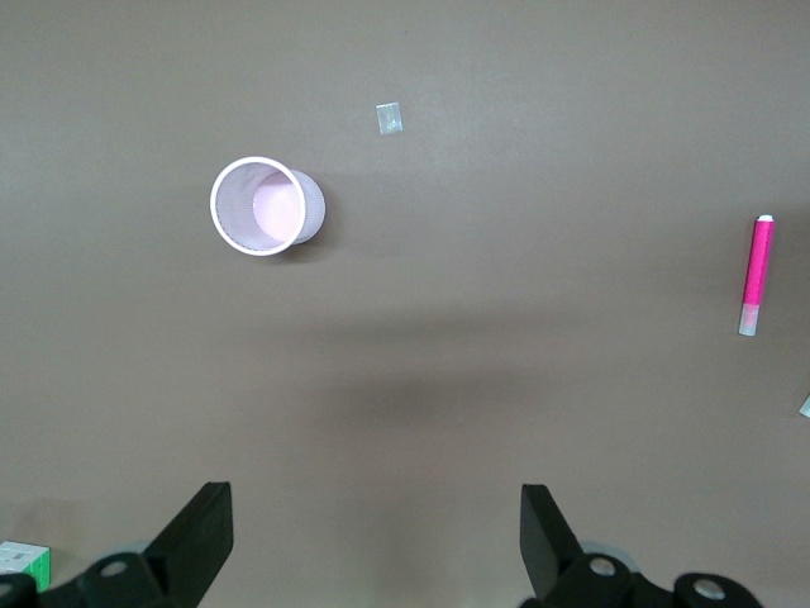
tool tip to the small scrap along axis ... 373 mm.
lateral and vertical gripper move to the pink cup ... 151 mm left / 141 mm up.
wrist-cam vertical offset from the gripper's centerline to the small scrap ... 232 mm up.
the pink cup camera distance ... 536 mm.
